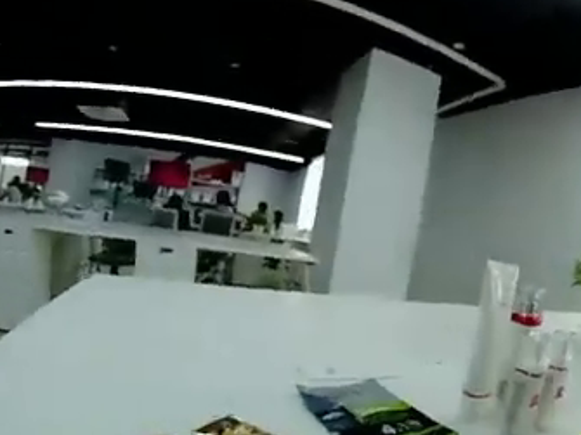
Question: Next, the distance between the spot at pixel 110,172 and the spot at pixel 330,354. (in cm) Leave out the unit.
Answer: 460.3

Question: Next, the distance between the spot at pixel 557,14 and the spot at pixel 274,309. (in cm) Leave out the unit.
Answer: 263.2

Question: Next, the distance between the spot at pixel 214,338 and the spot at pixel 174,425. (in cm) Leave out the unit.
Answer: 25.6

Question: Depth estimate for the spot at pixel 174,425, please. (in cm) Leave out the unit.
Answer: 28.3

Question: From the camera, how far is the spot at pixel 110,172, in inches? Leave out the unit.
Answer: 171.5

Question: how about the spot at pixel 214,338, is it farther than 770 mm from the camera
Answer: No.

